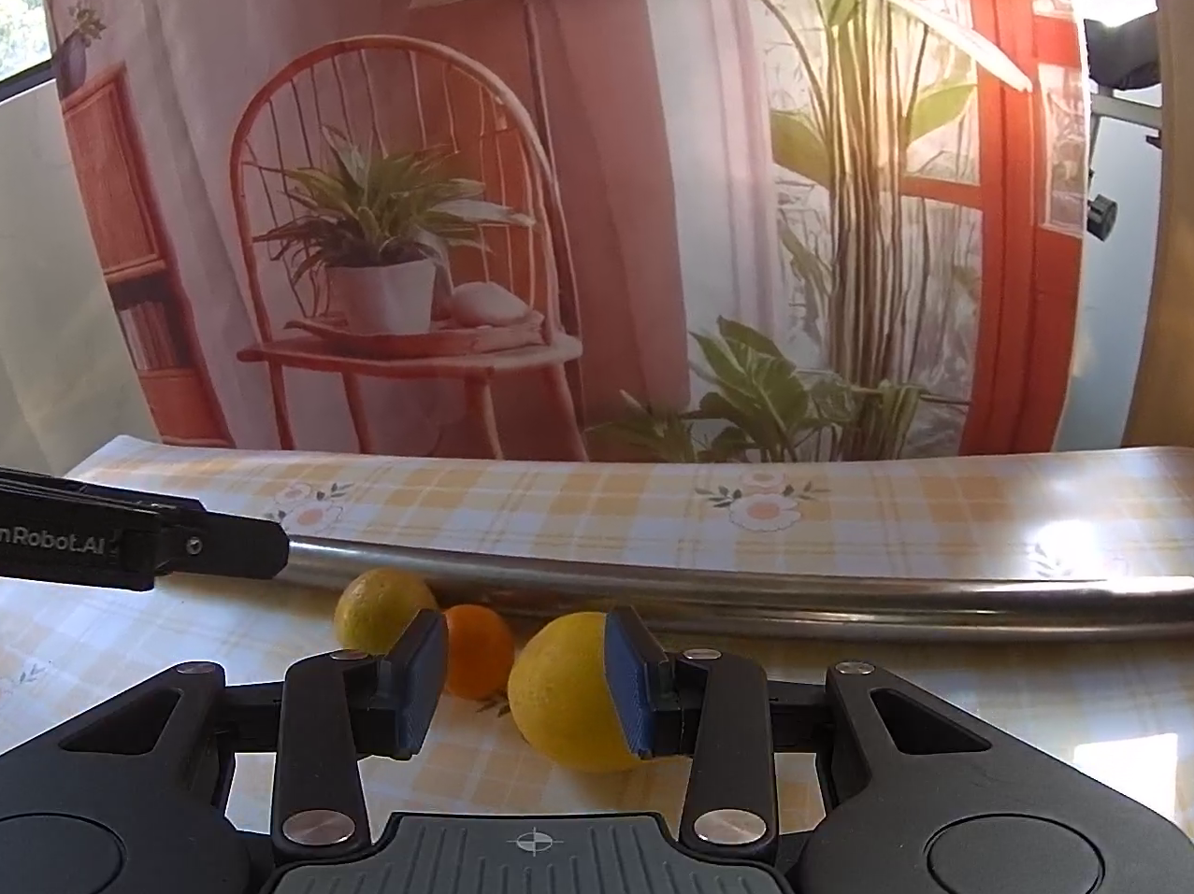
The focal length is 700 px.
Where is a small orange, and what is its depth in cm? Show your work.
Pixel: (480, 648)
Edges: (480, 604), (480, 700)
Span in the image = 700 − 604 = 96 px
Physical span ≈ 4.4 cm
Depth = focal length × physical span / span in the image = 700 × 4.4 / 96 = 32.1 cm
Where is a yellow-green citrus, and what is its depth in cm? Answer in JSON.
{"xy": [377, 611], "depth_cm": 30.5}
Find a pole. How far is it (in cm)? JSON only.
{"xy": [840, 602], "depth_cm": 29.6}
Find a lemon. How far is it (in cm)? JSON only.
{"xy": [568, 695], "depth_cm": 24.6}
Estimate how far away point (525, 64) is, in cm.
62.9
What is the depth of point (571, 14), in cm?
58.5
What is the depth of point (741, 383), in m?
0.75
